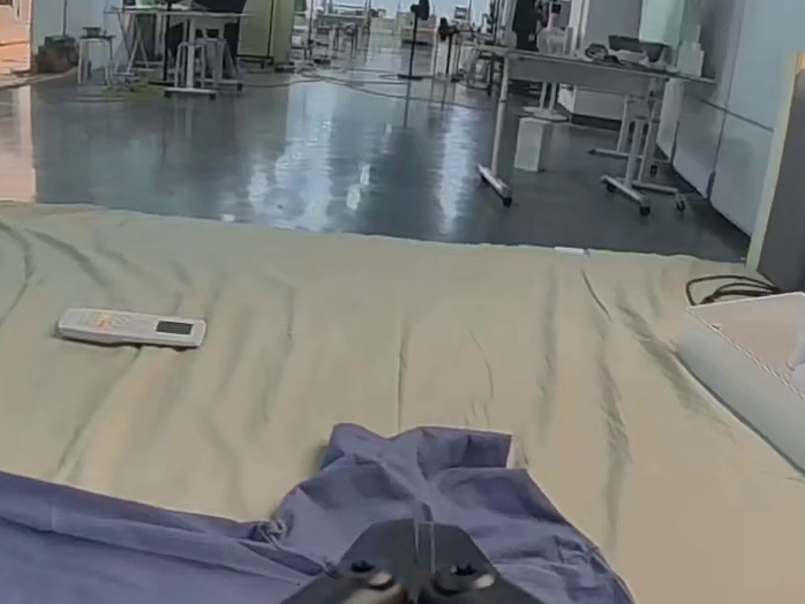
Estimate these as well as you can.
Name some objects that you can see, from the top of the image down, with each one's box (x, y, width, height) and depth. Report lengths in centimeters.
1. white desk: [118, 5, 124, 92], 551.1 cm
2. white desk: [309, 9, 60, 52], 651.3 cm
3. white desk: [479, 50, 206, 166], 325.7 cm
4. white box: [513, 108, 52, 65], 391.7 cm
5. white remote control: [57, 309, 148, 40], 64.1 cm

